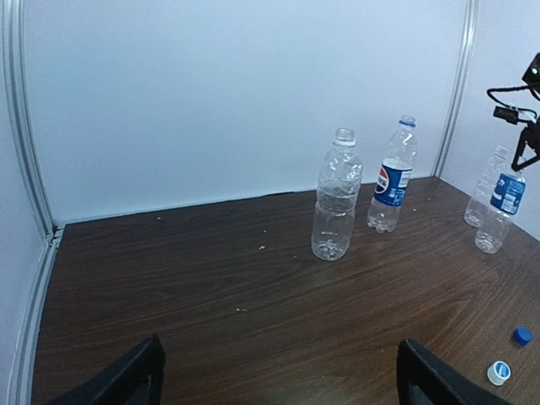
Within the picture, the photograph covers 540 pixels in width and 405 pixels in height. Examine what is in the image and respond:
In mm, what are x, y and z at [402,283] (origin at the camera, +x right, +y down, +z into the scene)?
(201, 116, 419)

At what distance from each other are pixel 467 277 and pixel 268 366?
15.60 inches

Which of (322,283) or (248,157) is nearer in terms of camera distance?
(322,283)

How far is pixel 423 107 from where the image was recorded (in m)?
0.765

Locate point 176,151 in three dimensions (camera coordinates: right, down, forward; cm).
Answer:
(-20.1, -11.9, 53.6)

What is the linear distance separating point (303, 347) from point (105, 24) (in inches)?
23.07

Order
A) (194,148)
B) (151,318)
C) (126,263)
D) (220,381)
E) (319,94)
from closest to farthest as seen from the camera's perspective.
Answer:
1. (220,381)
2. (151,318)
3. (126,263)
4. (194,148)
5. (319,94)

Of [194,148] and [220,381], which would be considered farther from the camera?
[194,148]

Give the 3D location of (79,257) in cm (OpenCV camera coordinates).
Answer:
(-32.7, 7.7, 38.9)

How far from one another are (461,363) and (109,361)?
16.99 inches

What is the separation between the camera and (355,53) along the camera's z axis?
58.7 centimetres

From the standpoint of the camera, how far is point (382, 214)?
0.525m

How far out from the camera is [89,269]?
1.217 ft

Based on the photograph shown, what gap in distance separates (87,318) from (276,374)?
249 mm

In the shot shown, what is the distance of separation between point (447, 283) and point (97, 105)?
0.698 m

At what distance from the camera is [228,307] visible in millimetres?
353

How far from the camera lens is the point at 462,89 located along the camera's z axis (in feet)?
2.567

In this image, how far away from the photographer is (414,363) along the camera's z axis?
0.077 metres

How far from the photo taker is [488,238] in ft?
1.708

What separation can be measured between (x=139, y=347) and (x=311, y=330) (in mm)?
288

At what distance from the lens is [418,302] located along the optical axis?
380mm

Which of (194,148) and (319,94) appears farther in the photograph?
(319,94)

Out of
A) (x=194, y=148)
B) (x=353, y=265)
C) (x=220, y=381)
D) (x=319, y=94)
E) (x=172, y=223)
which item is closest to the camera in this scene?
(x=220, y=381)
